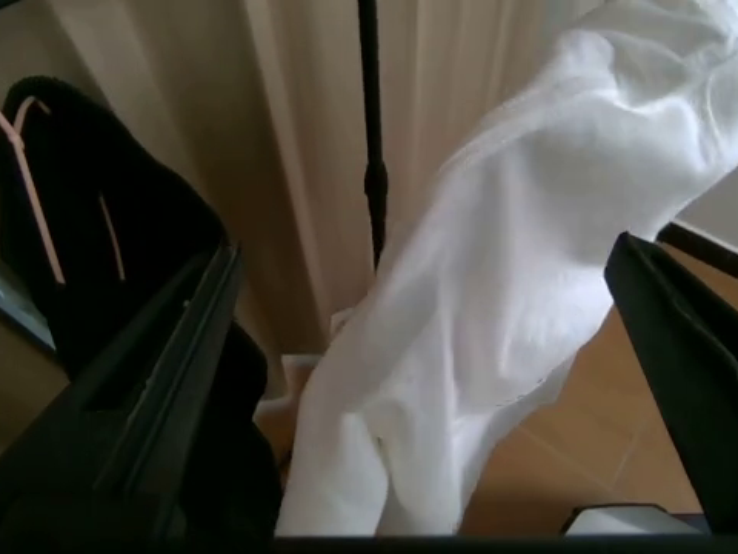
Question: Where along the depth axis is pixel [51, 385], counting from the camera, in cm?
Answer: I'd estimate 72.3 centimeters.

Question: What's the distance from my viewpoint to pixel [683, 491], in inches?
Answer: That's 45.4 inches.

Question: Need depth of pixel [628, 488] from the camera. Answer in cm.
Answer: Estimated at 117.6 centimeters.

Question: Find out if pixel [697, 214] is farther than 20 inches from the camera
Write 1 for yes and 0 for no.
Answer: 1

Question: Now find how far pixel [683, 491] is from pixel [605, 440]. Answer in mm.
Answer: Just about 199 millimeters.

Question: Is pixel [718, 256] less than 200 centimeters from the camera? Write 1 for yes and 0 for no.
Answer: 1

